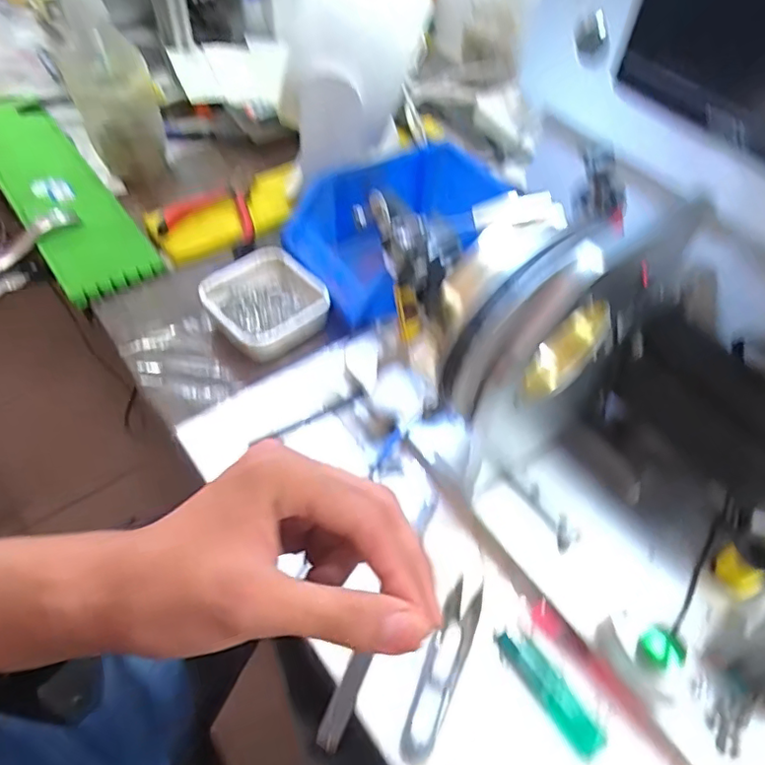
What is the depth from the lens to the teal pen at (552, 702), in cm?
33.0
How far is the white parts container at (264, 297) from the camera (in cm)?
48.6
